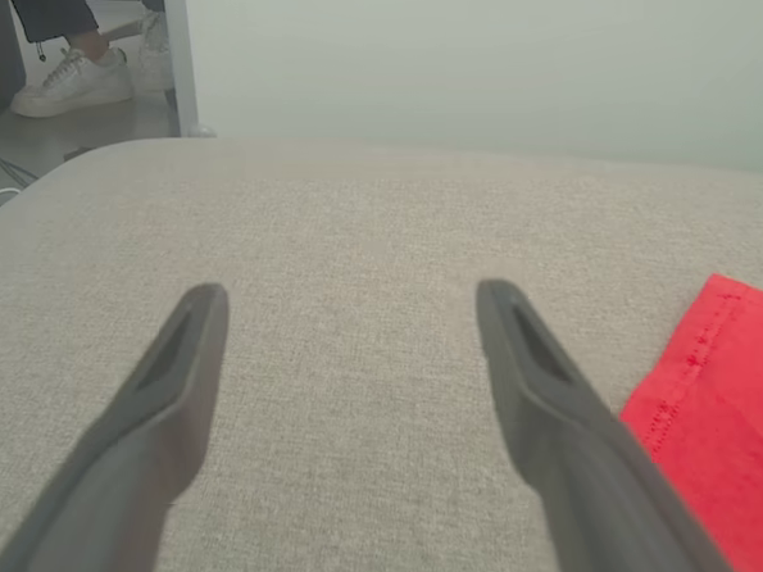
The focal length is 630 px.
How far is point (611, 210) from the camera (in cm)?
40.5
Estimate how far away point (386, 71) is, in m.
0.791
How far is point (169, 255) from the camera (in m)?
0.357
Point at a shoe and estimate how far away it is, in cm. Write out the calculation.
Location: (87, 84)
Opposite edges: (20, 91), (129, 68)
Span in pixels = sqrt((129 - 20)^2 + (91 - 68)^2) = 111 px
Physical span: about 27.5 cm
Distance from the camera = focal length * physical span / span in pixels = 630 * 27.5 / 111 = 156.1 cm
